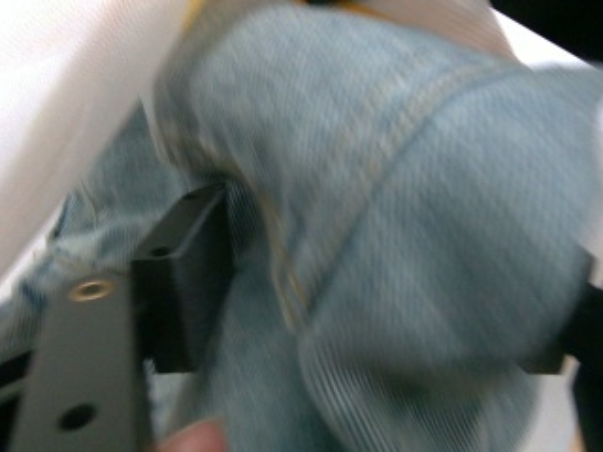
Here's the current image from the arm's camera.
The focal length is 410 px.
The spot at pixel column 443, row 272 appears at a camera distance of 73 millimetres.
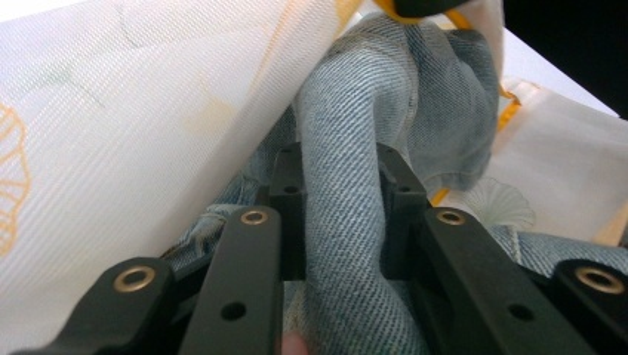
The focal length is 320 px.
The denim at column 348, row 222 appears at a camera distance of 76 millimetres.
